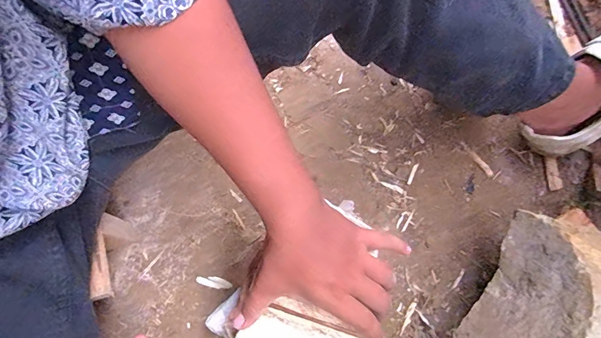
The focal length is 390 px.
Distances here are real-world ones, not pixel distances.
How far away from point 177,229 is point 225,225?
7.1cm

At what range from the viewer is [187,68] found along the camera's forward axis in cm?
27.1

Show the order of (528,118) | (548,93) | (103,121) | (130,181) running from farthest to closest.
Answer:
(130,181) > (528,118) > (548,93) > (103,121)

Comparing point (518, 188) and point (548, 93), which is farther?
point (518, 188)

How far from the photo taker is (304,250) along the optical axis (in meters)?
0.353

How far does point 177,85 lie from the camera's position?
0.923 feet

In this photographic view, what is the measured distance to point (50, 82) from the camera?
0.920ft

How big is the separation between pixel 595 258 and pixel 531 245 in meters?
0.060

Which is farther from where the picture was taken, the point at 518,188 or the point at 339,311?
the point at 518,188

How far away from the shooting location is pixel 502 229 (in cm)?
57.0

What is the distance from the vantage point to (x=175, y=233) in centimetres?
56.6

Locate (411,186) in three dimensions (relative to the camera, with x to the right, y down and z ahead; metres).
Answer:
(0.168, 0.027, 0.588)

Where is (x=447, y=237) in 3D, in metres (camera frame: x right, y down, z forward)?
(0.216, 0.101, 0.572)

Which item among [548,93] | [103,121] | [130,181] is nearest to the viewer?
[103,121]

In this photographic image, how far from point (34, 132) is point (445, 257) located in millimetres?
517

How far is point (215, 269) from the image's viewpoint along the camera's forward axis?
21.59 inches

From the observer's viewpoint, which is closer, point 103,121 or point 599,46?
point 103,121

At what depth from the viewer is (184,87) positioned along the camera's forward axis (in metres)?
0.281

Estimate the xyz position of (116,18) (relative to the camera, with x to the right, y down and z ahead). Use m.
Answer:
(-0.112, -0.092, 0.237)

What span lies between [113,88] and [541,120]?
527 mm

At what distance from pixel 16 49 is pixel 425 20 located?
0.316 m

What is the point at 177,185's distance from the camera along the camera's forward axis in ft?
1.915

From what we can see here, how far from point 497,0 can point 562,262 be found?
0.925 ft
